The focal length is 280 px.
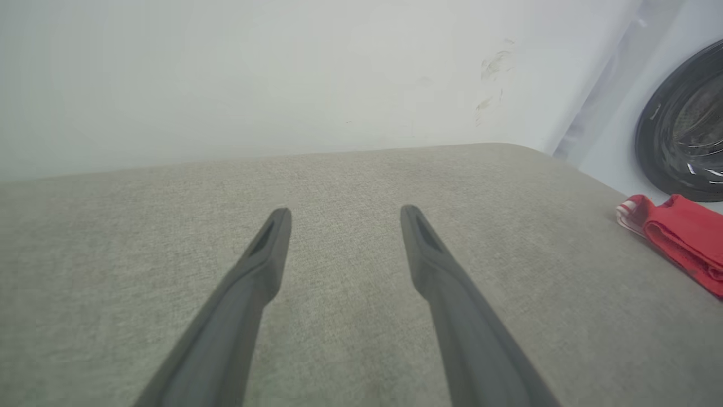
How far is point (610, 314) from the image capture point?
0.643 ft

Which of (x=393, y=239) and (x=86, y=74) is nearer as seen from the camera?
(x=393, y=239)

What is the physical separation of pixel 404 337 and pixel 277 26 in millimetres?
438

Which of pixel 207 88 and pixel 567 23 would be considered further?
pixel 567 23

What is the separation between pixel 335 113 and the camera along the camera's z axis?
52.6 cm

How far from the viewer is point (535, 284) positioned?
206 mm

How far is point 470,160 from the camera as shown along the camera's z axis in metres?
0.408

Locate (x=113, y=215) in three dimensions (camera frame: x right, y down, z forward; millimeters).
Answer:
(-181, 17, 198)

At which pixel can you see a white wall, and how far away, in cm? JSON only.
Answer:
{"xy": [282, 84], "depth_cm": 45.4}

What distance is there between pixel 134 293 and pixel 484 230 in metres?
0.259

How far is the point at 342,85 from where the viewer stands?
1.645 ft

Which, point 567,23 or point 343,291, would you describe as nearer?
point 343,291

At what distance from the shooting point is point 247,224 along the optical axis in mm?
210

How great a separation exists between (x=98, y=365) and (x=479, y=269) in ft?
0.746

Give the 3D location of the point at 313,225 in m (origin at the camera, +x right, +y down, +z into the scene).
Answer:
(-0.037, 0.026, 0.220)

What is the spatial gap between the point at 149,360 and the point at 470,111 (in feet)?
2.442

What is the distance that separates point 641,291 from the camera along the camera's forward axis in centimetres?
22.4

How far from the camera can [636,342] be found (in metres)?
0.180

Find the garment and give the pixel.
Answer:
(680, 238)
